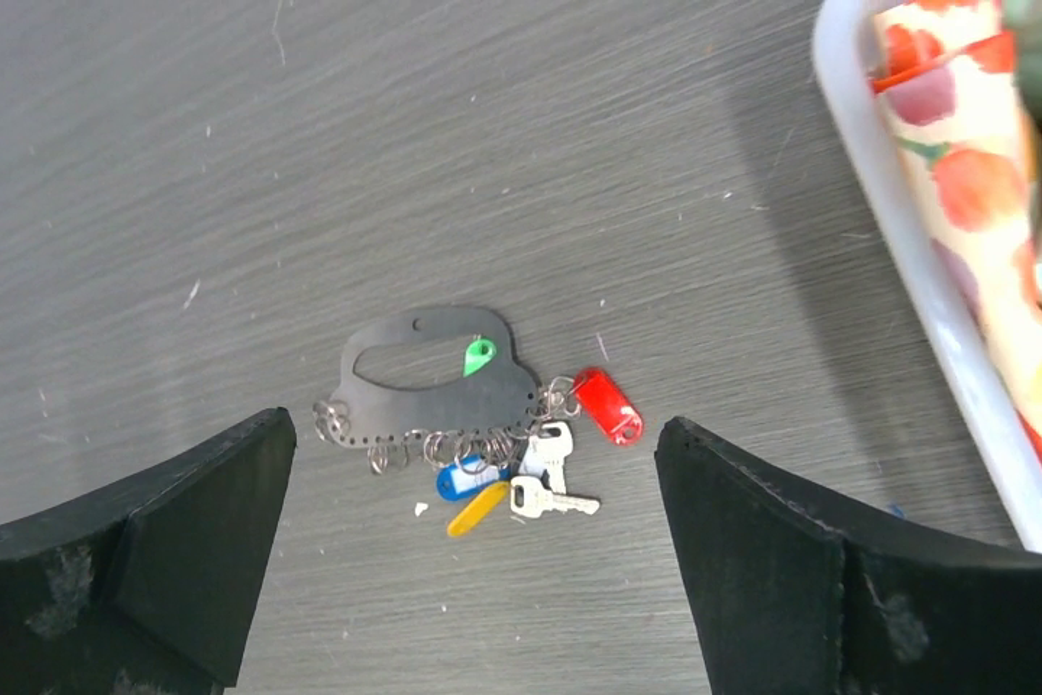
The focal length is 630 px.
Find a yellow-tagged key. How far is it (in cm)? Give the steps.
Pixel: (494, 493)
Edges: (451, 536), (506, 481)
Span in the image = sqrt((506 - 451)^2 + (536 - 481)^2) = 78 px
Actual span: about 4.9 cm
Depth = focal length * actual span / span in the image = 630 * 4.9 / 78 = 39.6 cm
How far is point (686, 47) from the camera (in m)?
0.344
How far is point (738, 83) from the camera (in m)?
0.334
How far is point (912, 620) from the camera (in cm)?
6.2
